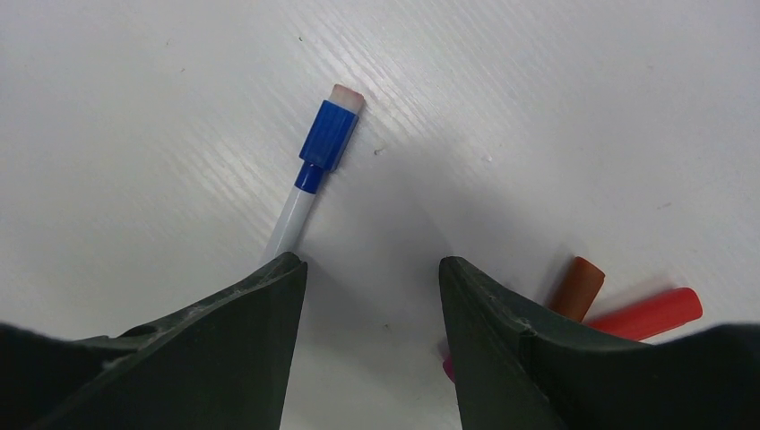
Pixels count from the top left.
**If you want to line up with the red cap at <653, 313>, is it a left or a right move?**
Pretty sure it's right.

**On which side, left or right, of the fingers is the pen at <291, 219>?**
For the pen at <291, 219>, it's left.

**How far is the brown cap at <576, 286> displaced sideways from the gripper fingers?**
For the brown cap at <576, 286>: 3in to the right.

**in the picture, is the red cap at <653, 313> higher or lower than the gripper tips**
In the picture, the red cap at <653, 313> appears lower than the gripper tips.

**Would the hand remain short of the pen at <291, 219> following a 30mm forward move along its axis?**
No.

